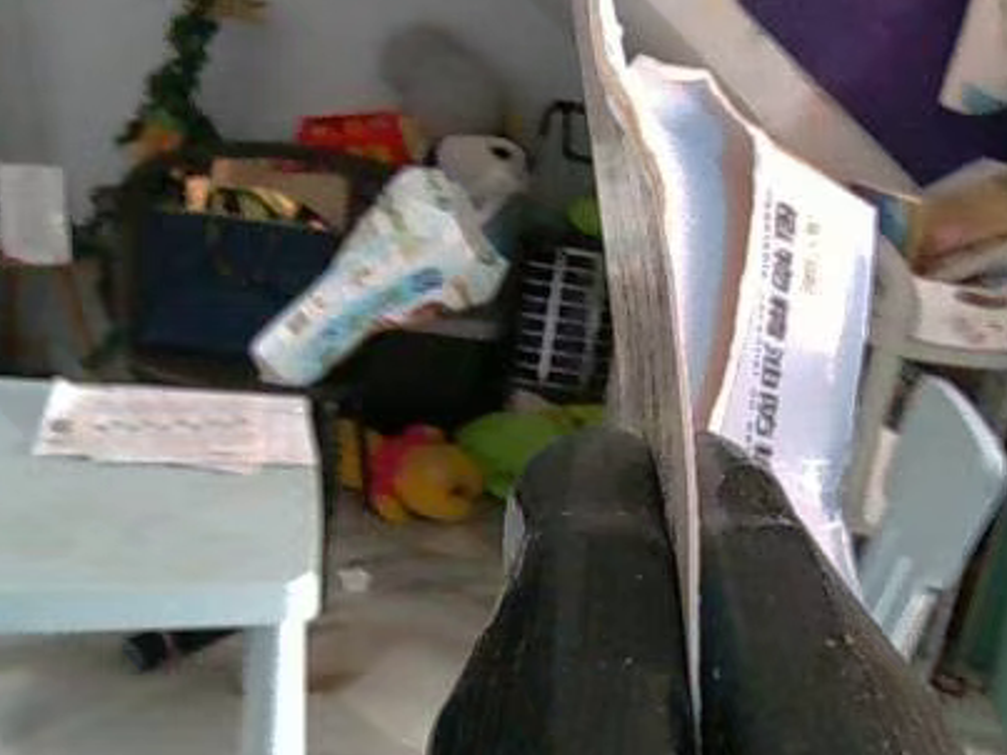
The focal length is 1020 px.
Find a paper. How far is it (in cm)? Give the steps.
Position in the image: (143, 426)
Endpoints: (43, 420), (309, 437)
Size in pixels = √((309 - 43)² + (437 - 420)²) = 267 px
True size ≈ 29.9 cm
Depth = focal length × true size / size in pixels = 1020 × 29.9 / 267 = 114.2 cm
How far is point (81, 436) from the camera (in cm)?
114.2
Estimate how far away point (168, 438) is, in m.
1.172
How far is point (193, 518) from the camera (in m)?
1.027
